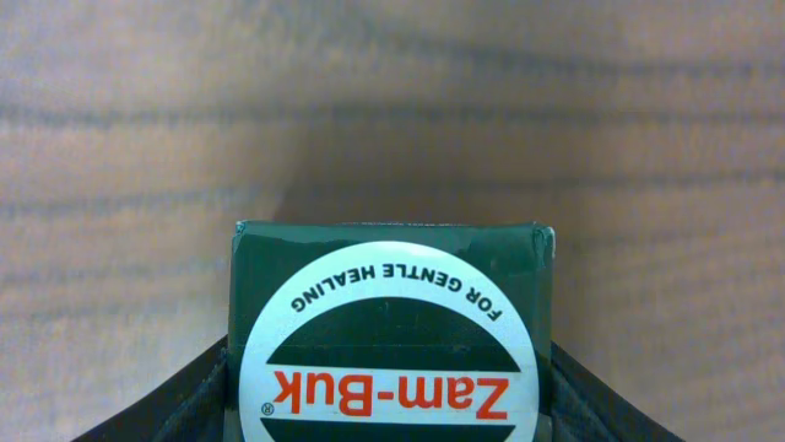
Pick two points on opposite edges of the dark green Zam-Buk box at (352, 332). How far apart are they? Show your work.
True size ≈ 6.1 cm
Endpoints: (229, 331), (549, 334)
Apparent size = sqrt((549 - 229)^2 + (334 - 331)^2) = 320 px
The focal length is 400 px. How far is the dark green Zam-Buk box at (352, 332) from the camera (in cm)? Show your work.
Depth = focal length * true size / apparent size = 400 * 6.1 / 320 = 7.6 cm
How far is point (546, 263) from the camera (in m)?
0.077
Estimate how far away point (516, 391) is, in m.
0.075
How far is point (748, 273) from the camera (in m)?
0.101
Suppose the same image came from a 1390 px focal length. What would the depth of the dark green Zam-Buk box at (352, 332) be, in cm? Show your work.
Depth = focal length * true size / apparent size = 1390 * 6.1 / 320 = 26.5 cm
